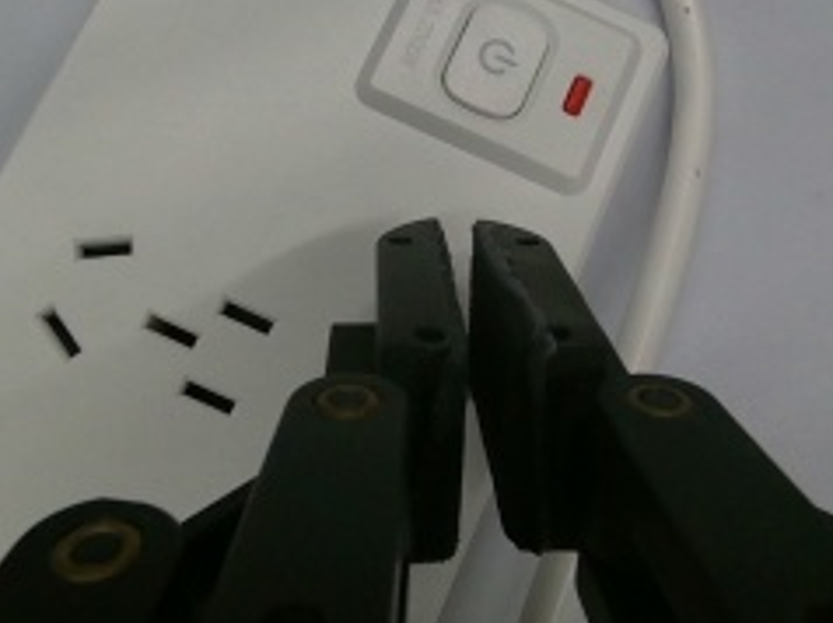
**If the image were cropped to keep only x < width / 2, would the red indicator be cut out?
1) no
2) yes**
2) yes

**If you're looking at the white power strip in the image and want to look at the red indicator next, which way do you shift your gaze, left or right?
1) right
2) left**
1) right

**Once the image is turned upside down by a half-turn rotation, is the white power strip on the right or left of the power button at [502, 47]?
1) left
2) right**
2) right

